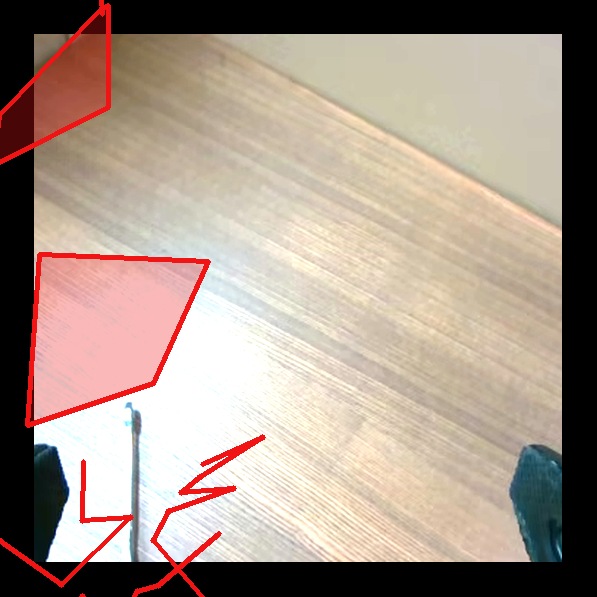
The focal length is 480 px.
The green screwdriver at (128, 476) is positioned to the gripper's left.
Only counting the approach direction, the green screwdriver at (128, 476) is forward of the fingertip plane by 174 millimetres.
